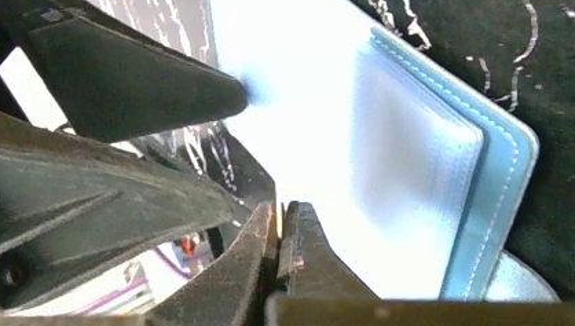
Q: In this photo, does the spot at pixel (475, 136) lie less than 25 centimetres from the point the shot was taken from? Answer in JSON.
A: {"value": true}
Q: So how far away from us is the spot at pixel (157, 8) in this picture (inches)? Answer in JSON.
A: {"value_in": 13.0}
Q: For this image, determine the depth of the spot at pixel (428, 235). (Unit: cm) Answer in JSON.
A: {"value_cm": 17.2}
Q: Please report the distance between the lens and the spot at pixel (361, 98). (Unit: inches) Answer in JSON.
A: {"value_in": 6.9}
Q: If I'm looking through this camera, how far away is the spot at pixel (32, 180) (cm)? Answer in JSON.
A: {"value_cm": 17.7}
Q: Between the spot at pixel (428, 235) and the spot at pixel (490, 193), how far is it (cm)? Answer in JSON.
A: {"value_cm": 3.2}
